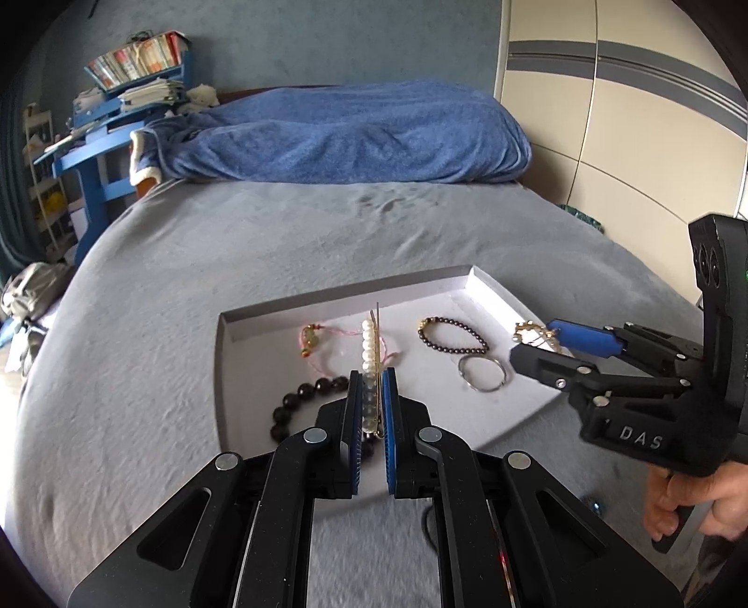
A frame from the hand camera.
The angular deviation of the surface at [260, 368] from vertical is 89 degrees.
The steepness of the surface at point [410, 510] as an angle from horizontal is 0 degrees.
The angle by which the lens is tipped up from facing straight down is 52 degrees.
